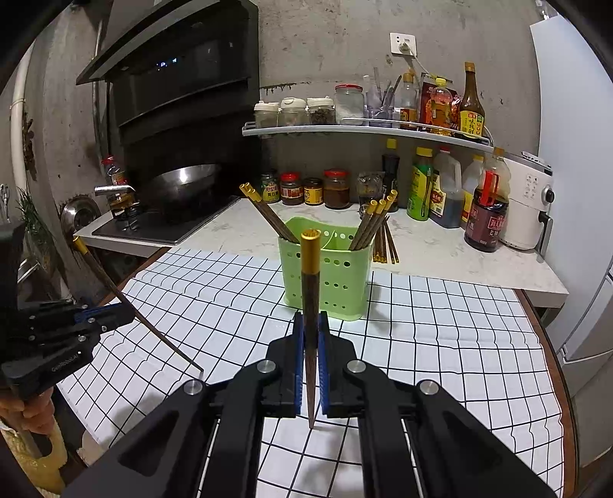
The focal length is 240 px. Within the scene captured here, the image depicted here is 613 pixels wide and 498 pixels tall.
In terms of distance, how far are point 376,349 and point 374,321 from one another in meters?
0.06

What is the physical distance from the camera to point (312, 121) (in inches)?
25.75

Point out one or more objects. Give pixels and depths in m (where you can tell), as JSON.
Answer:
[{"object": "checked cloth", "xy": [460, 344], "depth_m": 0.305}, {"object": "green holder", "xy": [325, 268]}]

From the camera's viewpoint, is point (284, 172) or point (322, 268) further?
point (284, 172)

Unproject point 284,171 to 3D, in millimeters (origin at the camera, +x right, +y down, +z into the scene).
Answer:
(-96, -344, 854)

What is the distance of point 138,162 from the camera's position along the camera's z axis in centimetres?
95.5

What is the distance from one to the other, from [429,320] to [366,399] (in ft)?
1.15

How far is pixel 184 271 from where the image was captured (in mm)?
501

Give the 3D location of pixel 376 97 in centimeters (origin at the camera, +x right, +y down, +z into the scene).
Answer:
(20.0, -49.0, 55.7)

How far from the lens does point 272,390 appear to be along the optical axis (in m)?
0.07

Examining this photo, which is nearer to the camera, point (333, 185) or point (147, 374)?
point (147, 374)

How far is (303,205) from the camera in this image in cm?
84.9

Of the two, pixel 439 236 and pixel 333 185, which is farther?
pixel 333 185

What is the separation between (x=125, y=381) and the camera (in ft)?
0.81

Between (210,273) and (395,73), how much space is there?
2.697ft

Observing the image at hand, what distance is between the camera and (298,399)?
0.07 m

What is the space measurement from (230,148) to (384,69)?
0.65m

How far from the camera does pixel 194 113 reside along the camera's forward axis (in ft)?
2.47
